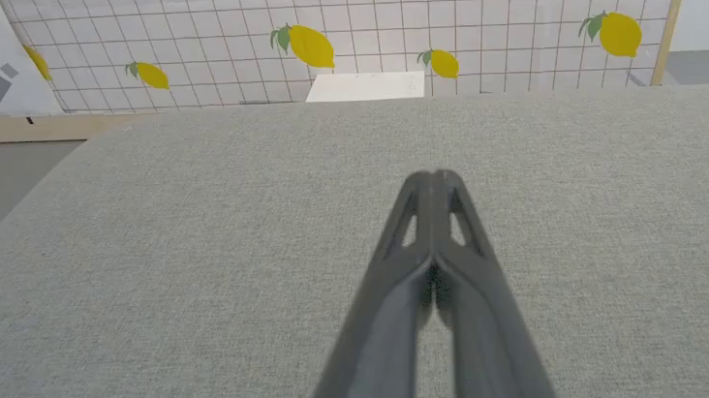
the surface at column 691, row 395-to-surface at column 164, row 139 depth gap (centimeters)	24.7
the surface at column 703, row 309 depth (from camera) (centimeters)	21.4
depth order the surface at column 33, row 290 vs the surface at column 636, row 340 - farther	surface at column 33, row 290
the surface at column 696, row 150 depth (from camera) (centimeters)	30.0
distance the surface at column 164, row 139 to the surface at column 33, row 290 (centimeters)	16.5
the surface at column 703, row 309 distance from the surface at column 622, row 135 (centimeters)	15.6
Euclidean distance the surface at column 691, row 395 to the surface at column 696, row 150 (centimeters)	18.7
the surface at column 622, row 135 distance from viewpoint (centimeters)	32.8
